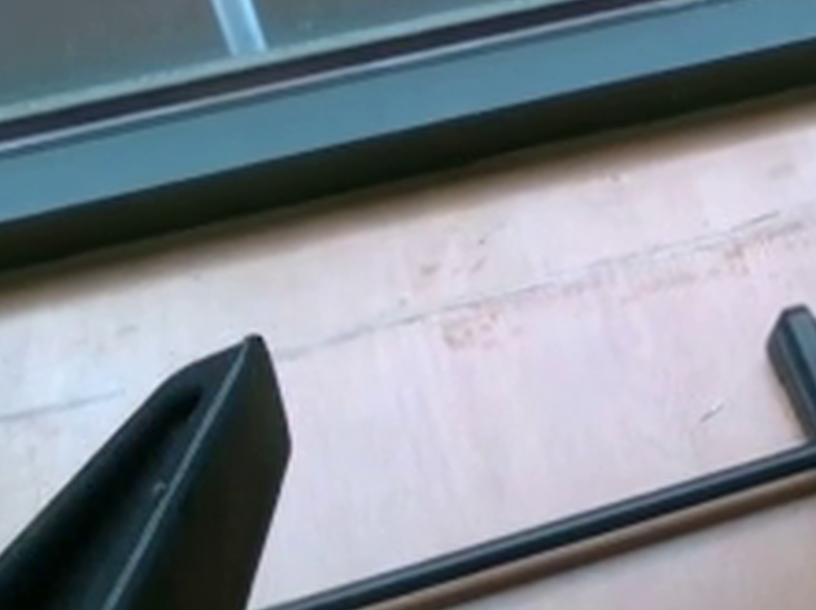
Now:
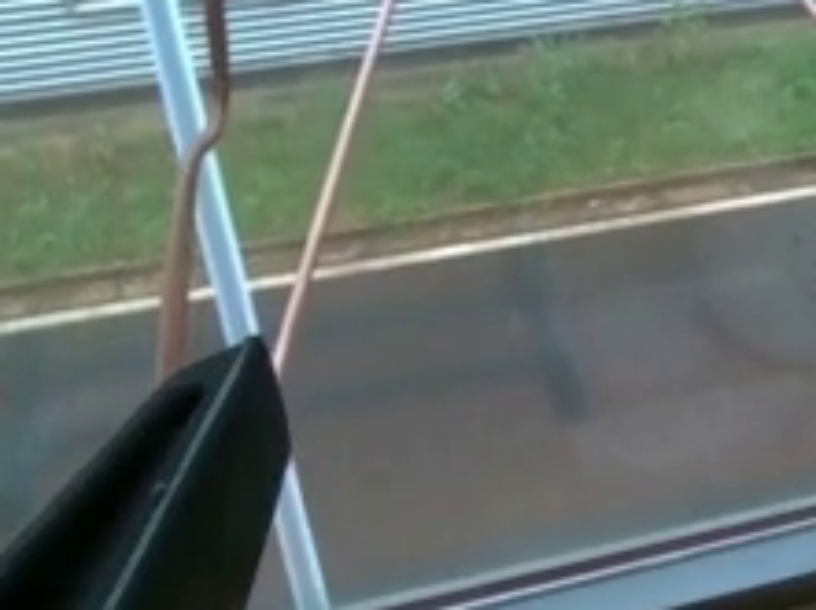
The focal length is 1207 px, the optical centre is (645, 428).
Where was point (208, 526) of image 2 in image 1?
on the gripper
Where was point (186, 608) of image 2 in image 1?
on the gripper
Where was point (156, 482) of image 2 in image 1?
on the gripper
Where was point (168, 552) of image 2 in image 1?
on the gripper
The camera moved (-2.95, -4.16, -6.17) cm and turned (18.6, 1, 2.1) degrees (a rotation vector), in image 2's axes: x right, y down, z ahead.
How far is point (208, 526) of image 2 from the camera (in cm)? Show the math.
Match in image 1: it moves with the camera, so can't triangulate
Depth: about 14.6 cm
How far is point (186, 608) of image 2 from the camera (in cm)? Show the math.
Match in image 1: it moves with the camera, so can't triangulate
Depth: about 13.7 cm
